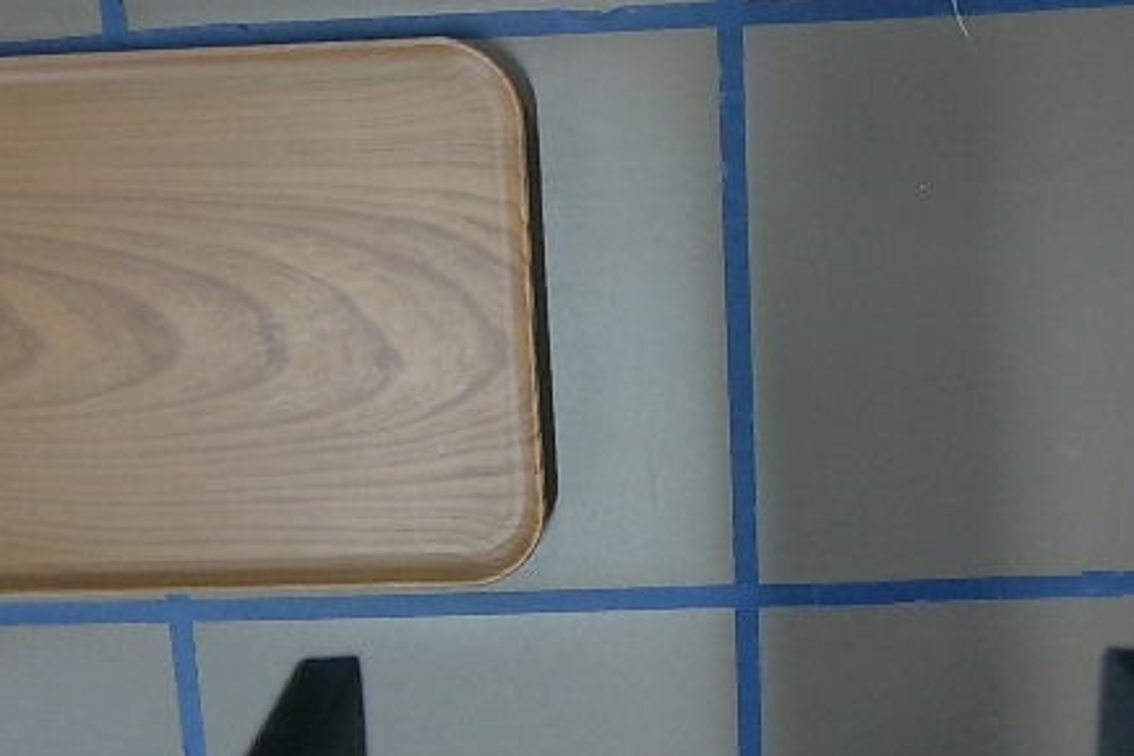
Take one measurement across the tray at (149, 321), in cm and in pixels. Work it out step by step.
Real span ≈ 22.4 cm
Opposite edges: (151, 54), (173, 585)
Span in the image = √((173 - 151)² + (585 - 54)²) = 531 px
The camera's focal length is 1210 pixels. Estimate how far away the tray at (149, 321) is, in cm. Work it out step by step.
Depth = focal length × real span / span in the image = 1210 × 22.4 / 531 = 51.0 cm
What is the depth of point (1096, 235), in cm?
47.9
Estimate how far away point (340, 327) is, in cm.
49.5
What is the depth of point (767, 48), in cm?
47.2
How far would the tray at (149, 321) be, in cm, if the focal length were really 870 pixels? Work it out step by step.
Depth = focal length × real span / span in the image = 870 × 22.4 / 531 = 36.7 cm
